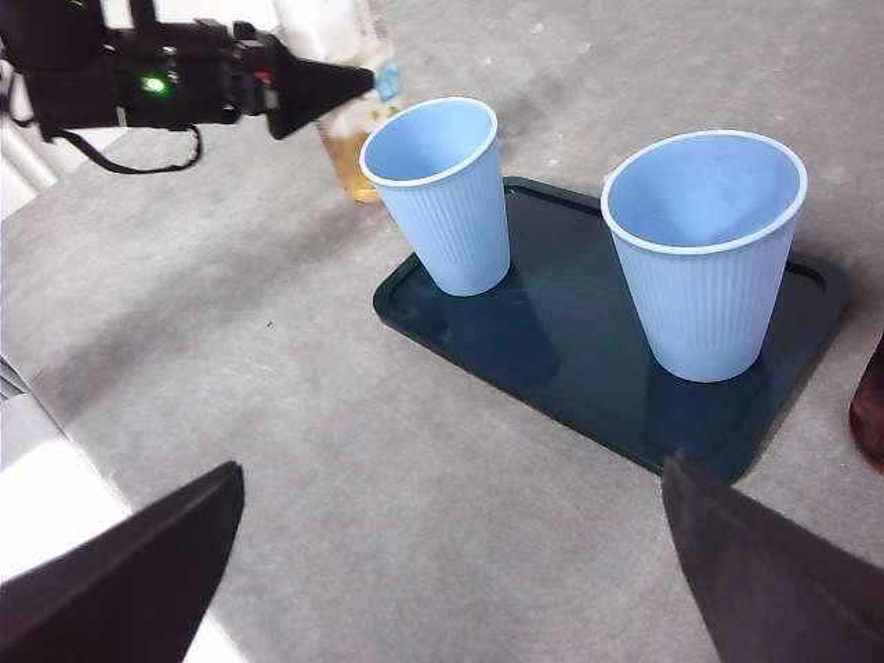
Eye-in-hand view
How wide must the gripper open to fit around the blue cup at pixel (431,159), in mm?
72
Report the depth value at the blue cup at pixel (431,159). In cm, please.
40.6
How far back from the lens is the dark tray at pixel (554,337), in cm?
38.1
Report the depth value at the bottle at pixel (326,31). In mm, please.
414
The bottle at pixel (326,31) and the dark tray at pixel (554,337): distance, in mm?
252
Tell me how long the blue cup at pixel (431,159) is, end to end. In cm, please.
12.0
